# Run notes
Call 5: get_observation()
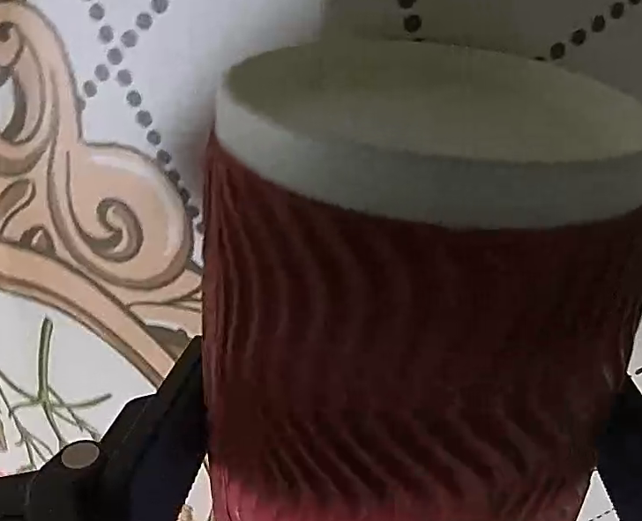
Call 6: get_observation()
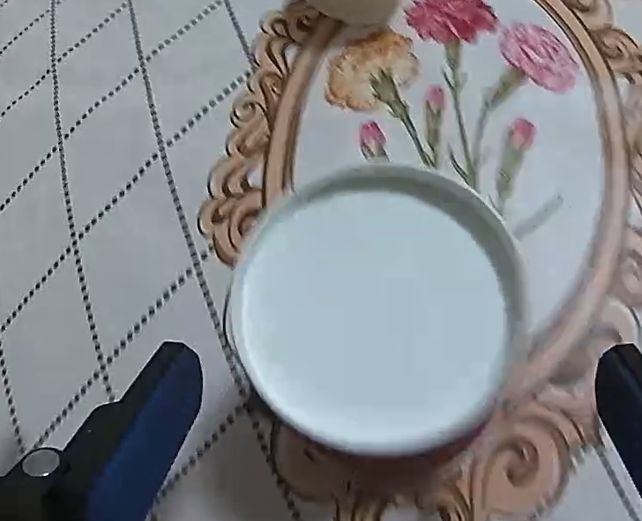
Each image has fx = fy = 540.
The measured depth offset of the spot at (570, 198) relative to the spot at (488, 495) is 3.7 cm.
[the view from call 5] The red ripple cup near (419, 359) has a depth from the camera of 7.2 cm.
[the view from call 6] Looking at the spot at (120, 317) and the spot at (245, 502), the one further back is the spot at (120, 317).
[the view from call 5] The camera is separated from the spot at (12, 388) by 20.1 cm.
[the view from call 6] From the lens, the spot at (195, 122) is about 29.4 cm away.
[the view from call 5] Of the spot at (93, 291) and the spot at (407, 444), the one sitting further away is the spot at (93, 291).
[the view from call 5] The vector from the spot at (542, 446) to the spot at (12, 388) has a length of 20.9 cm.
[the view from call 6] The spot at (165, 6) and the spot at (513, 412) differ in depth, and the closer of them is the spot at (513, 412).
